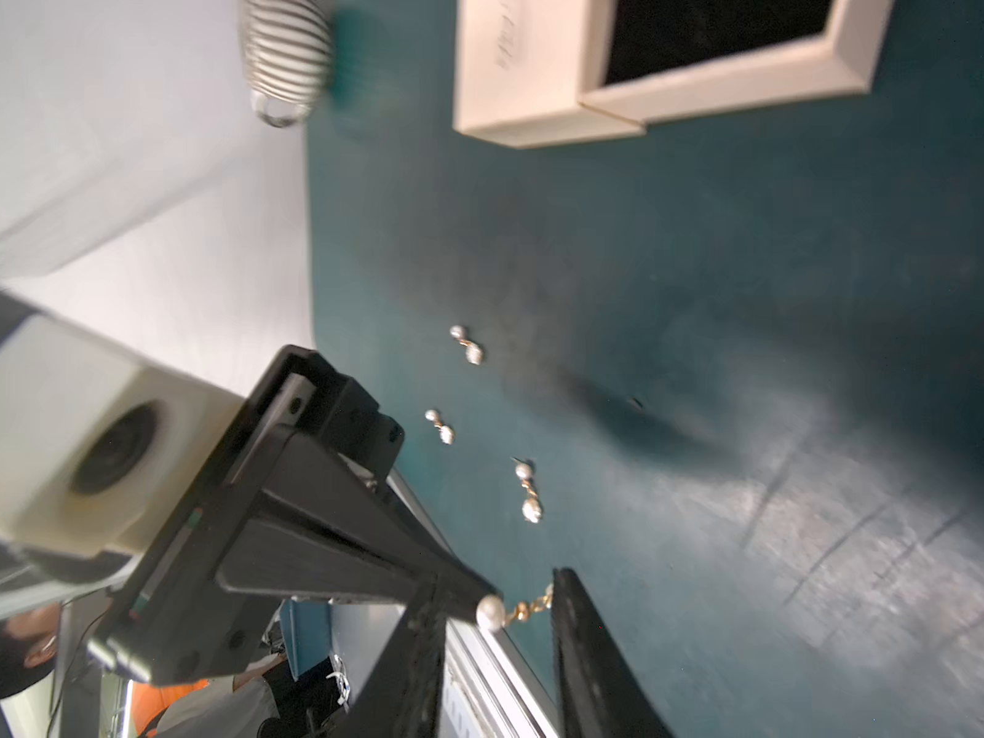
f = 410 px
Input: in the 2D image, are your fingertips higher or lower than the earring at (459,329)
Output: lower
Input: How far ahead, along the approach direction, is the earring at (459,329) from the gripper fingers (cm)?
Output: 19.6
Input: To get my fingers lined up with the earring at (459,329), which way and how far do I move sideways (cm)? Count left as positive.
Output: +1.9
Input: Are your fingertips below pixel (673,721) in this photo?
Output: no
